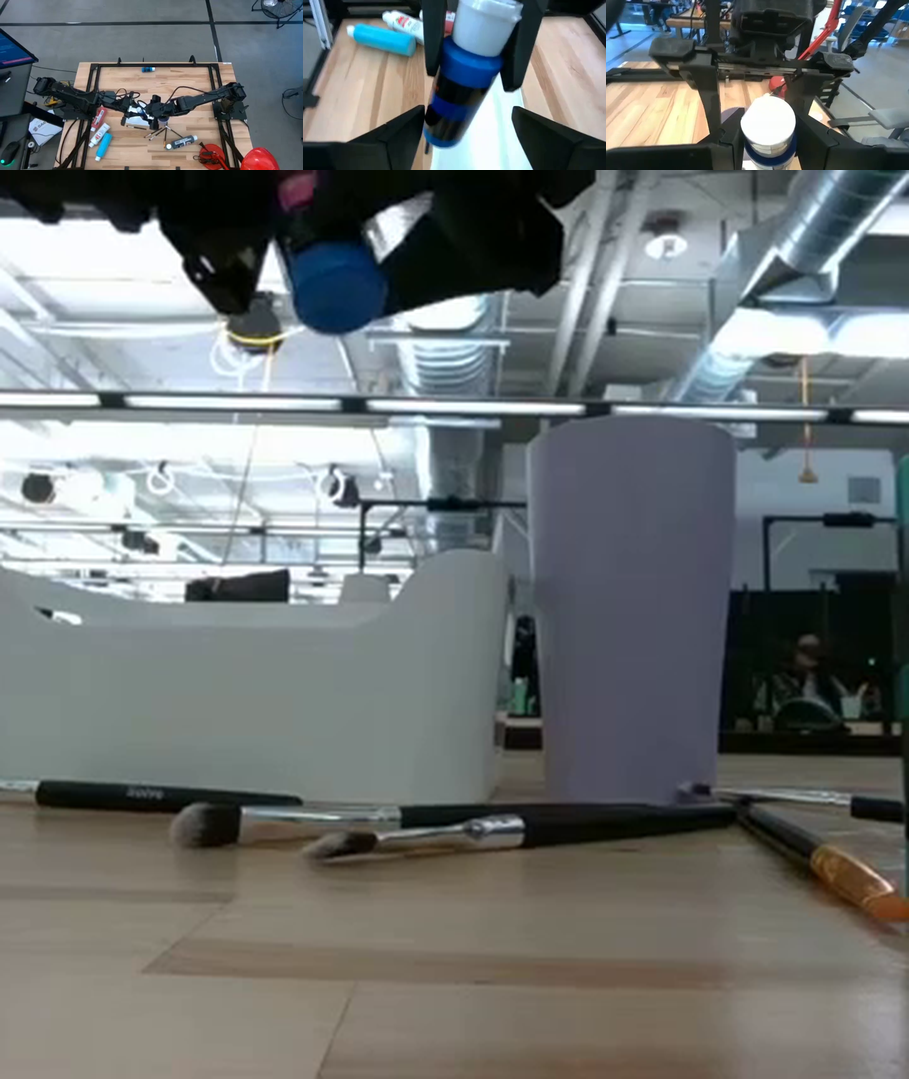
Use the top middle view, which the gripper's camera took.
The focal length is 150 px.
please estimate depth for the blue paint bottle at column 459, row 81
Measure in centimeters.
7.1cm

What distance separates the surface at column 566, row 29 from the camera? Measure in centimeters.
45.1cm

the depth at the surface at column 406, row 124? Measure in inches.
2.9in

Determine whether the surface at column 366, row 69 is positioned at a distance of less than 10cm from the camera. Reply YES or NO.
NO

